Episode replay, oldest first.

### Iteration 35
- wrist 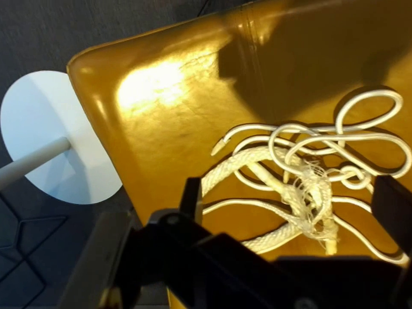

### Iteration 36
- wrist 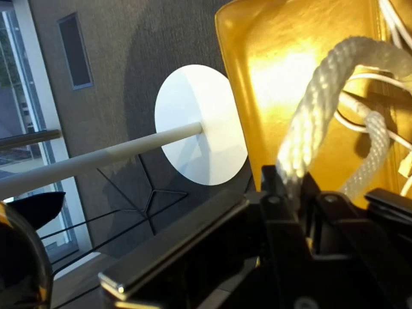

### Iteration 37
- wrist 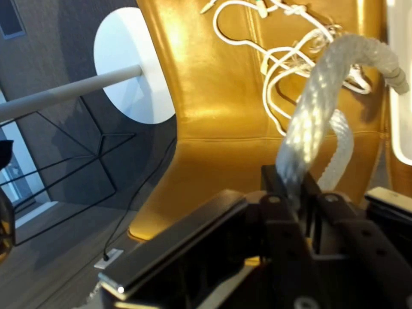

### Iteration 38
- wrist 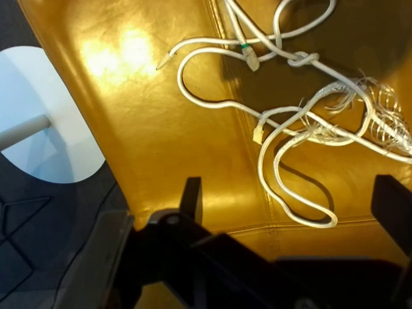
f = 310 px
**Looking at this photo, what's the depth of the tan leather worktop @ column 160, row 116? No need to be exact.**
43 cm, roughly.

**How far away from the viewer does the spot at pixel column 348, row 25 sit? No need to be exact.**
I'd say 33 cm.

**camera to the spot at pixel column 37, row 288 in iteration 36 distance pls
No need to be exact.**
That's 129 cm.

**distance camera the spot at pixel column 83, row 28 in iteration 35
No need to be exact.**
Its depth is about 118 cm.

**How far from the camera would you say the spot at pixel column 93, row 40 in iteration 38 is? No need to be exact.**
Looks like 40 cm.

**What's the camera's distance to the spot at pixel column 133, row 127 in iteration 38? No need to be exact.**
Its depth is about 44 cm.

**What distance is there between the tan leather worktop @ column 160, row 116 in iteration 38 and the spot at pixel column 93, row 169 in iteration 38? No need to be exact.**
About 107 cm.

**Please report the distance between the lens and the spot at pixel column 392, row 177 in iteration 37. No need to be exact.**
Maybe 45 cm.

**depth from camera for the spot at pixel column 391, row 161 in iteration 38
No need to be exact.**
I'd estimate 37 cm.

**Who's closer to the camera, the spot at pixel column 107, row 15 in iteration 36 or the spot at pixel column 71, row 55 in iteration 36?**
The spot at pixel column 107, row 15 in iteration 36.

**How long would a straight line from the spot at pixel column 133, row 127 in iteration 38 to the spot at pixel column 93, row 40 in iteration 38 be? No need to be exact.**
About 12 cm apart.

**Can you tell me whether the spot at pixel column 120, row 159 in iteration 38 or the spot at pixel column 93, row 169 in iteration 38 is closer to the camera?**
The spot at pixel column 120, row 159 in iteration 38 is in front.

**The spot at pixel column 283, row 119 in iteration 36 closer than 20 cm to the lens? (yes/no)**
no

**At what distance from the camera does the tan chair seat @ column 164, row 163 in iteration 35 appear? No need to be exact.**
Maybe 42 cm.

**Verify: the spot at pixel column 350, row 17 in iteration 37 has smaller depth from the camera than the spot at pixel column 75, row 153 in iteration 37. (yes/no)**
yes

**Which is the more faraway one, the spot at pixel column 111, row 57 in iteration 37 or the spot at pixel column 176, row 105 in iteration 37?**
The spot at pixel column 111, row 57 in iteration 37 is further.

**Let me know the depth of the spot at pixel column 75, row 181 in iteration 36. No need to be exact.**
Looks like 250 cm.

